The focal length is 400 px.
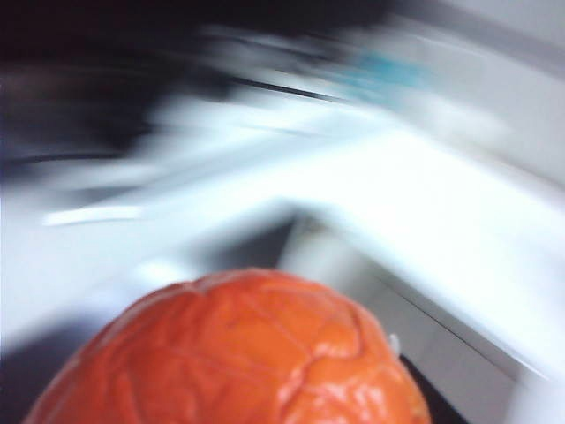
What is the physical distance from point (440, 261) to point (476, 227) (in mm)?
73

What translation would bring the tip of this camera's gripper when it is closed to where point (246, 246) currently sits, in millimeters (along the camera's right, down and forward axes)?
(-19, -16, 164)

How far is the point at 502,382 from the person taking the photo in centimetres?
22.3

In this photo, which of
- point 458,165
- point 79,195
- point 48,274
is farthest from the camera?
point 458,165

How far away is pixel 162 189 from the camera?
280 millimetres

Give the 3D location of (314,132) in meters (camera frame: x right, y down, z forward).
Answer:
(0.025, -0.082, 0.410)

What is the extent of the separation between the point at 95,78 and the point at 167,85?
5.8 centimetres

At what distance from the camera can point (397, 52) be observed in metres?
0.661

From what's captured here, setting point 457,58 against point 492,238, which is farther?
point 457,58

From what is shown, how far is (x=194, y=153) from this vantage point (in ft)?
1.082

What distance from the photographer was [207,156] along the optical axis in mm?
328

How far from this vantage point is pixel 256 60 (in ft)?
1.680

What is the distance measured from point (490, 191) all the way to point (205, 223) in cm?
29.2

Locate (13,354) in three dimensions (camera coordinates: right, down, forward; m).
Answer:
(-0.116, 0.060, 0.169)

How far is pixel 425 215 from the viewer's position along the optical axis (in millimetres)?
341

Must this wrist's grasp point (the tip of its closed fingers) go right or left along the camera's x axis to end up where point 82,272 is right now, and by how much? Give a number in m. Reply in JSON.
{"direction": "left", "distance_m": 0.102}

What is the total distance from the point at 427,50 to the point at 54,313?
62.8 centimetres

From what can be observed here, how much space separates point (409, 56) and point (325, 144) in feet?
1.150

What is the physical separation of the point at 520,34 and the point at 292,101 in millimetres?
347

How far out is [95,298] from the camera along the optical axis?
0.204 m

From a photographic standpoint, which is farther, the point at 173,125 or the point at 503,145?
the point at 503,145

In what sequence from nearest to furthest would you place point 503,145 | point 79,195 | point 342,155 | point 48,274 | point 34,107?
point 48,274 → point 79,195 → point 34,107 → point 342,155 → point 503,145

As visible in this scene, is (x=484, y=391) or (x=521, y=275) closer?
(x=484, y=391)

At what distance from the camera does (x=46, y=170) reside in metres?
0.265

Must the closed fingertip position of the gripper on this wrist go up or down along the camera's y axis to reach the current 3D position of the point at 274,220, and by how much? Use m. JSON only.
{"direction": "up", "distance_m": 0.033}

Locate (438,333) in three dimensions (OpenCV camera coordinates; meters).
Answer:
(0.089, 0.072, 0.241)

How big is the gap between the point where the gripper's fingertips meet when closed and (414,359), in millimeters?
156
